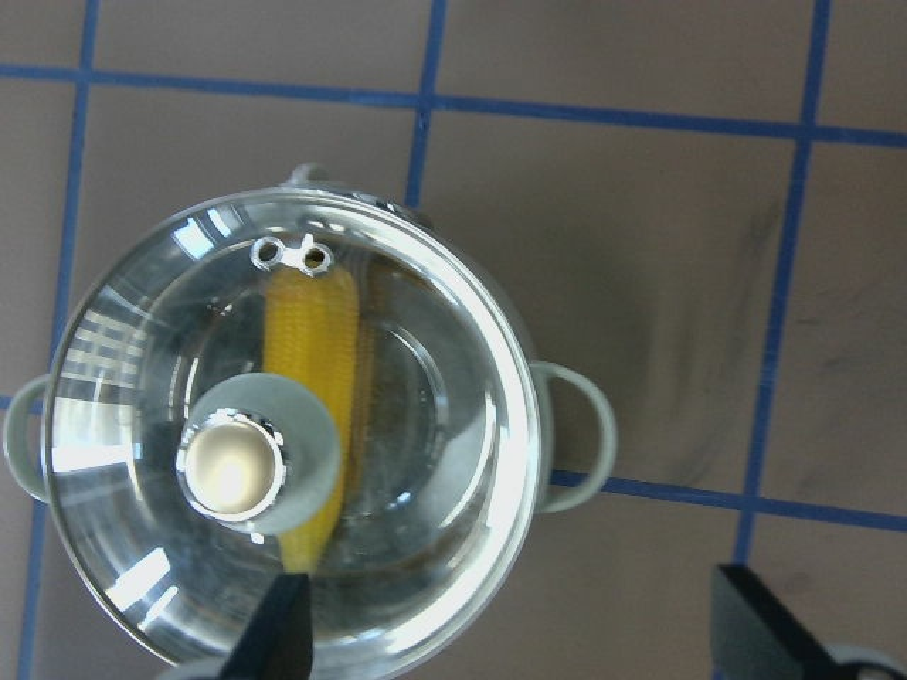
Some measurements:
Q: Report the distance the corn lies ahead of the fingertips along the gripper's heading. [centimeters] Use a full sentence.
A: In the pointing direction, the distance still to close between the jaws and the corn is 17.6 cm.
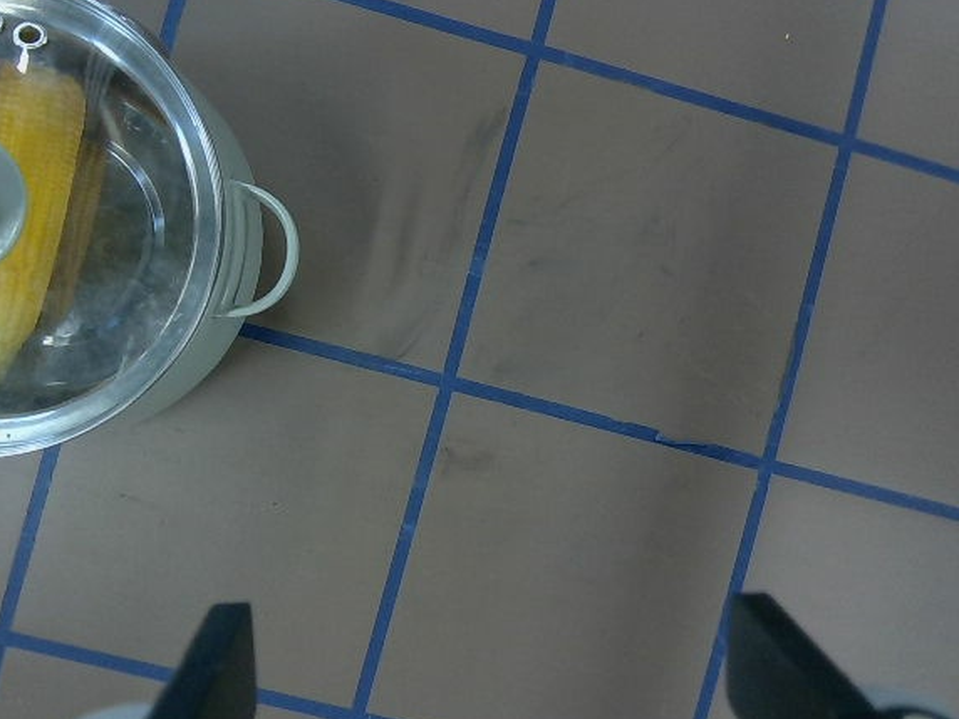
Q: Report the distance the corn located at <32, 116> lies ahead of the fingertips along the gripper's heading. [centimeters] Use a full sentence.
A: In the pointing direction, the distance still to close between the jaws and the corn located at <32, 116> is 27.7 cm.
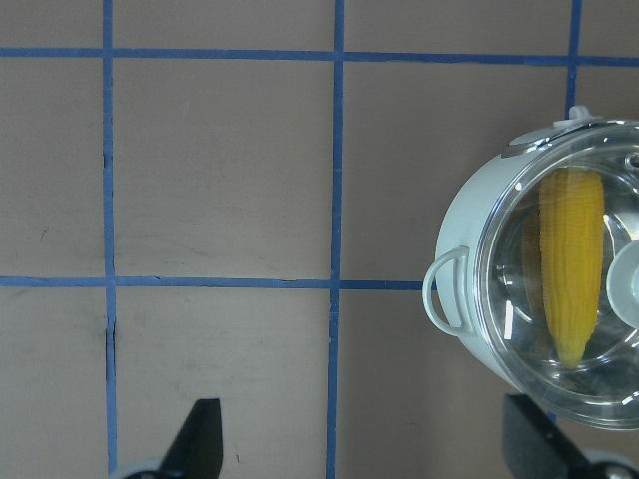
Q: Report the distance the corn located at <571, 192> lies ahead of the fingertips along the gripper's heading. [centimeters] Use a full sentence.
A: In the pointing direction, the distance still to close between the jaws and the corn located at <571, 192> is 24.1 cm.
